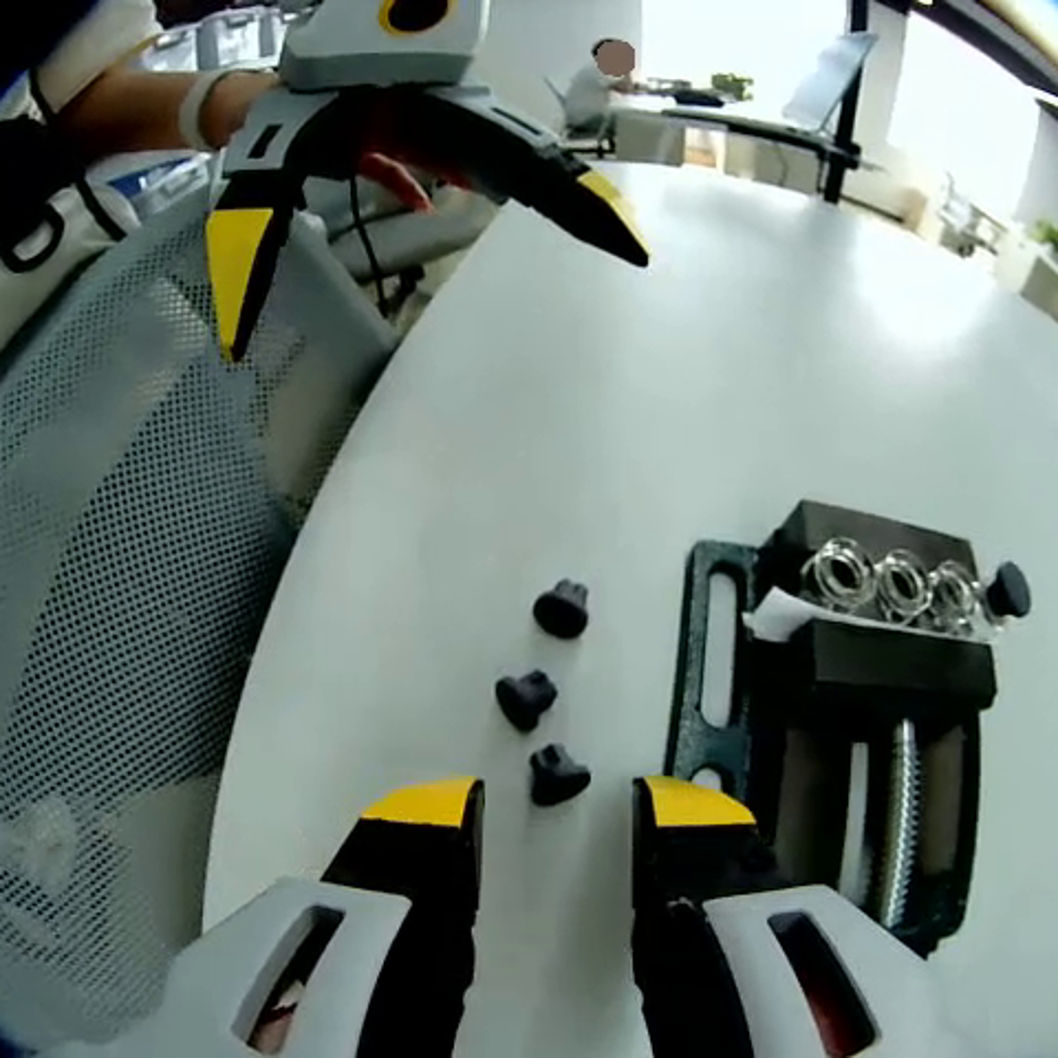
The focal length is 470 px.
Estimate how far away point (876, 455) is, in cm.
19.6
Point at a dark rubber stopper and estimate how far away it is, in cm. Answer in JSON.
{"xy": [527, 695], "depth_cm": 13.8}
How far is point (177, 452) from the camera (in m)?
0.172
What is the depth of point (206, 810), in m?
0.150
